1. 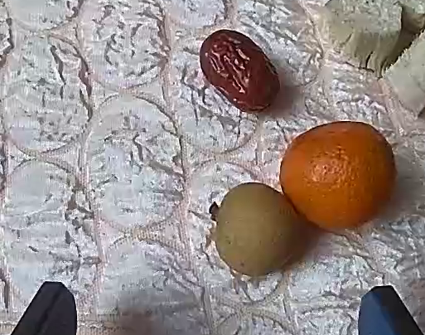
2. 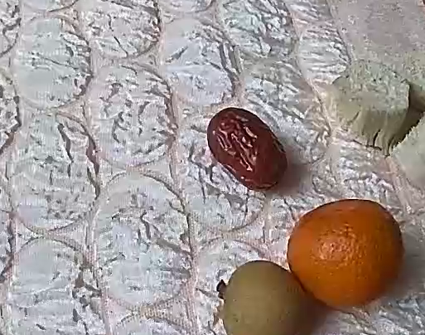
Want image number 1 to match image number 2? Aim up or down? up
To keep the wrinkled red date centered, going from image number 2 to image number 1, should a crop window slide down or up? up
